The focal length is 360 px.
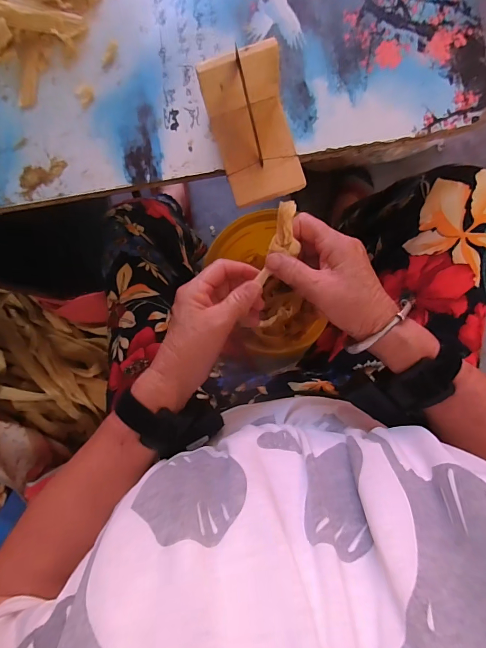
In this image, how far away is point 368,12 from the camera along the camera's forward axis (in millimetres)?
380

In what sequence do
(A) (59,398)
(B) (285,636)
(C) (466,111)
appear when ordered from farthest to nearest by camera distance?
(A) (59,398) > (C) (466,111) > (B) (285,636)

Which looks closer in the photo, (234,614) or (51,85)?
(234,614)

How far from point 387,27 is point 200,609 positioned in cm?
52.4

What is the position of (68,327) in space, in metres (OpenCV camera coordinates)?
(-0.331, 0.008, 0.674)

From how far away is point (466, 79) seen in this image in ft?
1.21

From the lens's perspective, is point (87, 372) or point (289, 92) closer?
point (289, 92)

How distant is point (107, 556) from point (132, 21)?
506 millimetres

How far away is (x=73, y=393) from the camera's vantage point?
657 millimetres

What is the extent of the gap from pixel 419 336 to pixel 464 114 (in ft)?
0.82

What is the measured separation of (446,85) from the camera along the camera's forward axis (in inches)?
14.51

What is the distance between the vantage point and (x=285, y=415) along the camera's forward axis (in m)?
0.37

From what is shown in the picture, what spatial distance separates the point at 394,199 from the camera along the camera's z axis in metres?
0.46

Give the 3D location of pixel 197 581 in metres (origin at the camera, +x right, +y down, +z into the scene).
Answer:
(-0.023, 0.127, 0.176)

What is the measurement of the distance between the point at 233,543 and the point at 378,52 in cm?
46.9

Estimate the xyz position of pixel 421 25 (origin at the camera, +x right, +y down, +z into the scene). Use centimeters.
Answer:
(18.9, -31.5, 37.6)

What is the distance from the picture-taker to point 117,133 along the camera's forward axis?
1.261 ft

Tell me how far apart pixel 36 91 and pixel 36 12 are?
7.2 centimetres

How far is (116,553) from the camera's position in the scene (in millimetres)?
208

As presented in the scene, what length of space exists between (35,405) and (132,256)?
0.41 m

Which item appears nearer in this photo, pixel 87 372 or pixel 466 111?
pixel 466 111

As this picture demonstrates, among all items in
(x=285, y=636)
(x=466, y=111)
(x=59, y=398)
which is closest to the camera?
(x=285, y=636)

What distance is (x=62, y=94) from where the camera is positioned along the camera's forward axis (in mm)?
394
